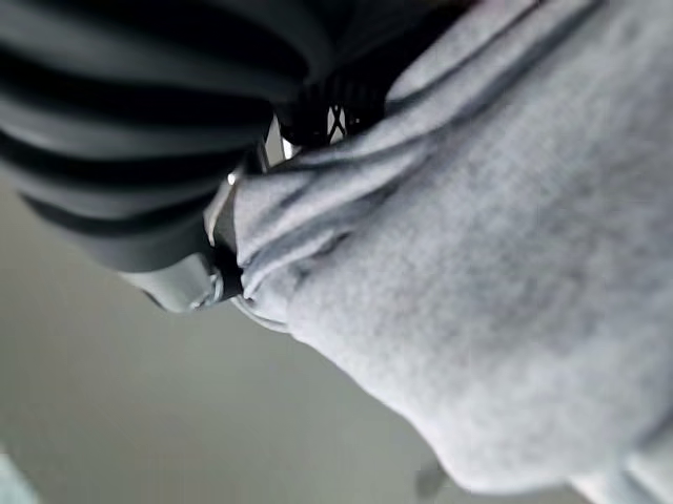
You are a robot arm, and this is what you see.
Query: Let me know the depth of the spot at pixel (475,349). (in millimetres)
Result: 105 millimetres
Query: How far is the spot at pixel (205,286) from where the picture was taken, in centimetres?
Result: 13 centimetres
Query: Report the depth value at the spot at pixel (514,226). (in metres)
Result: 0.10 metres
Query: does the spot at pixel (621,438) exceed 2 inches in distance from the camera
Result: Yes
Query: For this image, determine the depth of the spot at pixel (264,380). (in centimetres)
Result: 59 centimetres
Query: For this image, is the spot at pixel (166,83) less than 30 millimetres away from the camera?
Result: No
